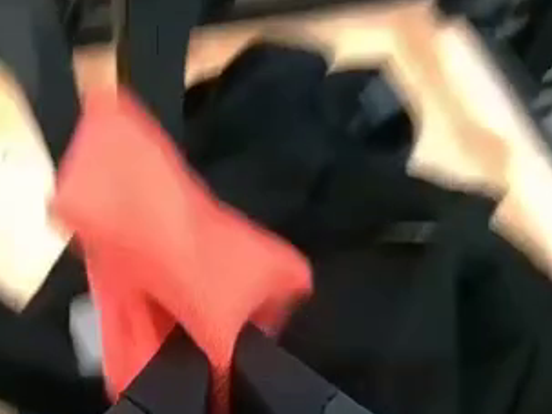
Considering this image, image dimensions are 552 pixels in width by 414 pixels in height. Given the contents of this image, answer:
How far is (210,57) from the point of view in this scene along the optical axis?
54.8cm

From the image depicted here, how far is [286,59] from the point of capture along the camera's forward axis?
41.9 cm

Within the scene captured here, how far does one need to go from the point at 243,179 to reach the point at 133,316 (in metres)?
0.258

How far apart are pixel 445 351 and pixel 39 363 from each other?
18.5cm

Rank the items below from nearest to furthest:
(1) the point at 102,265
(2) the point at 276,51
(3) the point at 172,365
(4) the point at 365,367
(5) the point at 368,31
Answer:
(3) the point at 172,365
(1) the point at 102,265
(4) the point at 365,367
(2) the point at 276,51
(5) the point at 368,31

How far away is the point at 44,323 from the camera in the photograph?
0.280 meters

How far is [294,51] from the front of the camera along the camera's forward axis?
0.431m

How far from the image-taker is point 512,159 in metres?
0.494

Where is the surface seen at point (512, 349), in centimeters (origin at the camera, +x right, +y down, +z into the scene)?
(11.3, 7.0, 30.9)

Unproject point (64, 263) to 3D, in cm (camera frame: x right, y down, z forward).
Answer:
(-14.0, 3.7, 37.4)

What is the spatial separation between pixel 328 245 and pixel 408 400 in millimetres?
99

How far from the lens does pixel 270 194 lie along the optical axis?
352 mm

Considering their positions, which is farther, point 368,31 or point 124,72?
point 368,31

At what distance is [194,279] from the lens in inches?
3.90

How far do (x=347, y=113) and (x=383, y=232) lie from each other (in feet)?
0.357

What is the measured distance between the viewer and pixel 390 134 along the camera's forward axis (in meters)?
0.423

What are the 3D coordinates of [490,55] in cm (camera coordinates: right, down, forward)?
(18.1, -13.0, 56.0)

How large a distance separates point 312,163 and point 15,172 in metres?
0.250

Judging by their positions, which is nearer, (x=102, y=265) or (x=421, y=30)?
(x=102, y=265)

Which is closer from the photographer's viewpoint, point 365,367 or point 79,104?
point 79,104

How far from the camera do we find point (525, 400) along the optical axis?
1.144ft

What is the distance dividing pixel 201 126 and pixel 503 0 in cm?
35.1

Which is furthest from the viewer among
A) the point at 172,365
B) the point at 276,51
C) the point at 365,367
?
the point at 276,51
